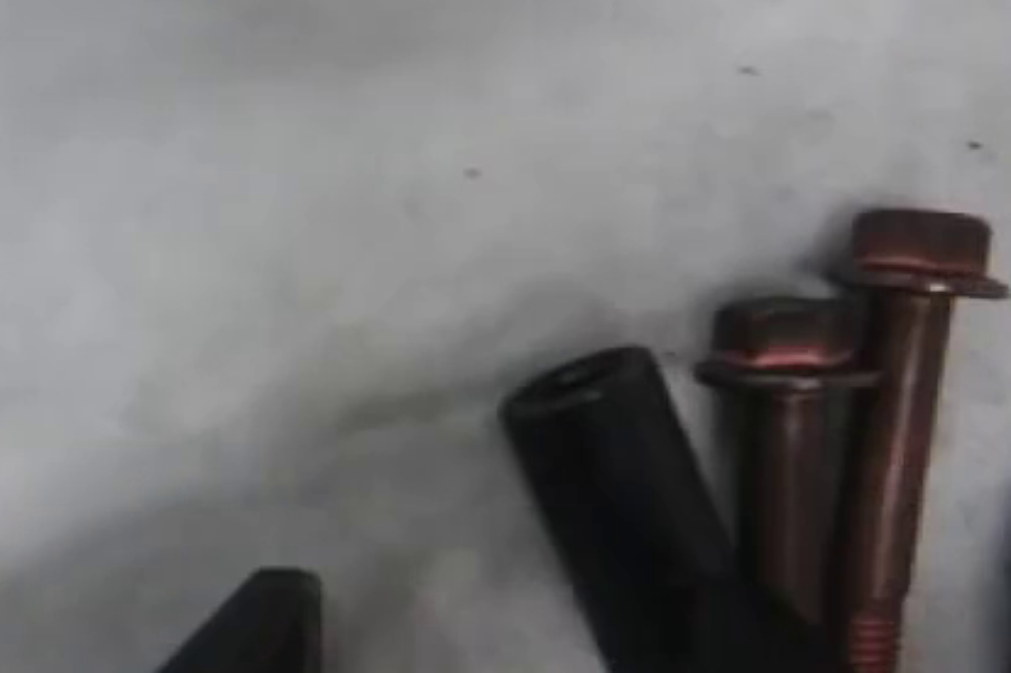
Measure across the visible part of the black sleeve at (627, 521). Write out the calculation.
Real size ≈ 1.8 cm
Edges: (556, 552), (705, 489)
Apparent size = √((705 − 556)² + (552 − 489)²) = 162 px
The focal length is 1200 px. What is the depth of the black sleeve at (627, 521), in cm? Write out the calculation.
Depth = focal length × real size / apparent size = 1200 × 1.8 / 162 = 13.3 cm
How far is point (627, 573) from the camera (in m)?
0.13
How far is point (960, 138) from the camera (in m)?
0.16
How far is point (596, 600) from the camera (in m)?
0.13
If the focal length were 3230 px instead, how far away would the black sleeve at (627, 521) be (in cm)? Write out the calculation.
Depth = focal length × real size / apparent size = 3230 × 1.8 / 162 = 35.9 cm
